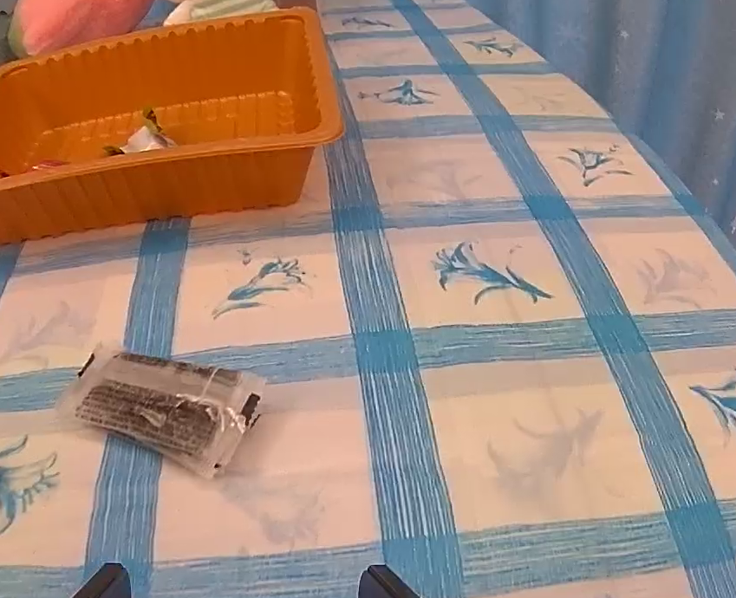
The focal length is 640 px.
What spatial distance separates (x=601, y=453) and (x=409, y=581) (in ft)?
0.337

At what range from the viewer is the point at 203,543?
231 millimetres

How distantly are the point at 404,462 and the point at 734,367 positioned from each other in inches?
7.32

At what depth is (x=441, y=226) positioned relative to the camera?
383 millimetres

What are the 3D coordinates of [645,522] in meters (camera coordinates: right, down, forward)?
(0.116, 0.083, 0.236)

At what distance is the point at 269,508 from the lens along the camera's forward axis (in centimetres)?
24.4

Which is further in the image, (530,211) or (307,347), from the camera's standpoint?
(530,211)

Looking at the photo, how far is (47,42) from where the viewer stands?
562 mm

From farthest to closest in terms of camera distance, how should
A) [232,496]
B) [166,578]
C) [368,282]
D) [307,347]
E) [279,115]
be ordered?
[279,115] > [368,282] > [307,347] > [232,496] > [166,578]

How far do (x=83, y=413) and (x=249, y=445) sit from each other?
0.246ft

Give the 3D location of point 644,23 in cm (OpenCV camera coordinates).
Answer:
(37.7, -37.6, 75.6)

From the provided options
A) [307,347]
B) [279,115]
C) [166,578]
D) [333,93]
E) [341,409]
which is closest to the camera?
[166,578]

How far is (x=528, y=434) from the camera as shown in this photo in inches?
10.65

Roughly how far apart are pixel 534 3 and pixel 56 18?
591 mm

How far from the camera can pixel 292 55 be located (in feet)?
1.613

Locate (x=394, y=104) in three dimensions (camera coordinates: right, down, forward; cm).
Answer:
(2.5, -15.6, 50.5)

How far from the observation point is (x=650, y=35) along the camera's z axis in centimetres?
76.3

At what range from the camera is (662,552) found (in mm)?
226

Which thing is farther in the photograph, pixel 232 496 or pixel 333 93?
pixel 333 93

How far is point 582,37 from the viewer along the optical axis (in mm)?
817

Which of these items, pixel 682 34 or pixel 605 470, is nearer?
pixel 605 470

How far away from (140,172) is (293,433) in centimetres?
18.3

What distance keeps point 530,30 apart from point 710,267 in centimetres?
58.2
